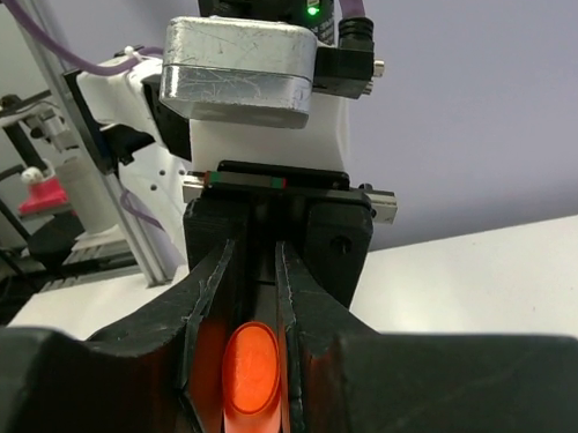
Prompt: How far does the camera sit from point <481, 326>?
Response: Roughly 53.6 centimetres

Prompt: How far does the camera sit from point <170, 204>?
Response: Roughly 47.0 centimetres

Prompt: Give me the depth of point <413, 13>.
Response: Roughly 59.6 centimetres

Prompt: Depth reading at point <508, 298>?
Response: Roughly 55.9 centimetres

